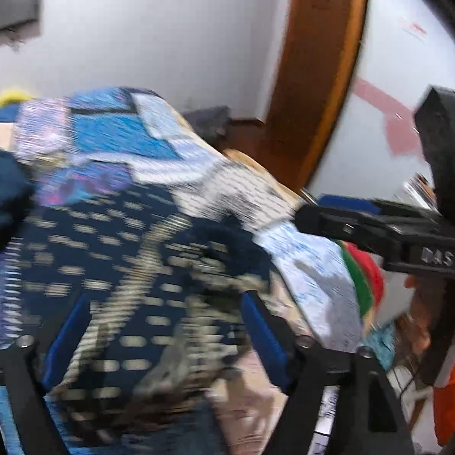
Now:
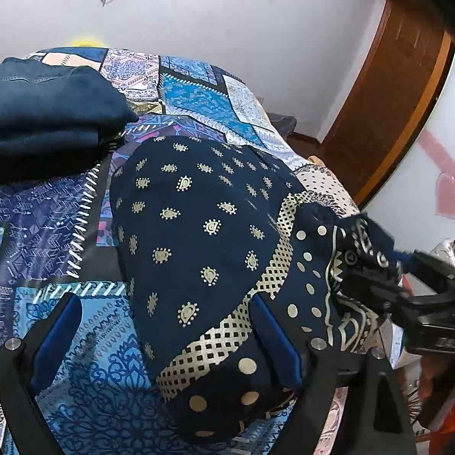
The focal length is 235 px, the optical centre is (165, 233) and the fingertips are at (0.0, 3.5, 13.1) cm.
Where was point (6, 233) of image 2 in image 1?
out of view
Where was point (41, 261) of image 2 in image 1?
out of view
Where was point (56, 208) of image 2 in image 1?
out of view
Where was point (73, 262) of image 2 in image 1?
[11, 326]
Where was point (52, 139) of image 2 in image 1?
out of view
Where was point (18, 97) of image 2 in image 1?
out of view
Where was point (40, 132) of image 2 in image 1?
out of view
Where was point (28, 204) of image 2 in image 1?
out of view
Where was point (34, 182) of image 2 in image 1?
out of view
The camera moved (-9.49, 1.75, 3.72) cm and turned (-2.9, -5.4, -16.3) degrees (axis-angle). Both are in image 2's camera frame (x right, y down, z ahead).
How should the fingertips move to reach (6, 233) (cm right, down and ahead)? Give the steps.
Match in image 1: out of view, so can't triangulate
Depth ≈ 21.9 cm
Right of the camera ≈ -17.8 cm
Down from the camera ≈ 0.1 cm
Offset = (right, down, depth) − fingertips = (-17.8, 0.1, 21.9) − (0.0, 3.5, 13.1) = (-17.8, -3.4, 8.8) cm
Would closing now pinch that exact spot? no
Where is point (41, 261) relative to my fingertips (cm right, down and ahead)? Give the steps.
Match in image 1: out of view, so can't triangulate
Depth ≈ 20.5 cm
Right of the camera ≈ -12.1 cm
Down from the camera ≈ 2.8 cm
Offset = (right, down, depth) − fingertips = (-12.1, 2.8, 20.5) − (0.0, 3.5, 13.1) = (-12.1, -0.7, 7.4) cm
Would closing now pinch that exact spot? no
